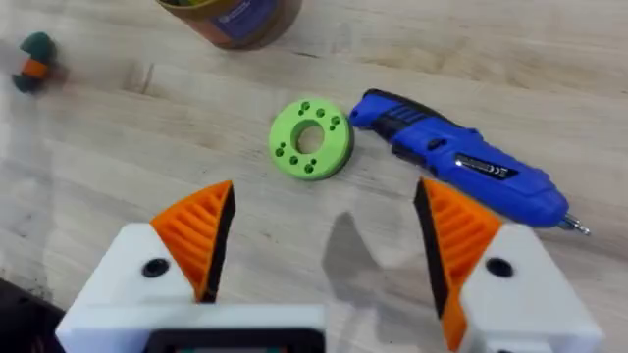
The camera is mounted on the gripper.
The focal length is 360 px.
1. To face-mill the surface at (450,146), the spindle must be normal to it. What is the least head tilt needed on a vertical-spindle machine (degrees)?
9°.
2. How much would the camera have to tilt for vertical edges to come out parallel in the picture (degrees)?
71°.
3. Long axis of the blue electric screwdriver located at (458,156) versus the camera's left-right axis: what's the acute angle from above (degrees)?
35°.
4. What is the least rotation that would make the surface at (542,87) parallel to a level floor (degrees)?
0°.
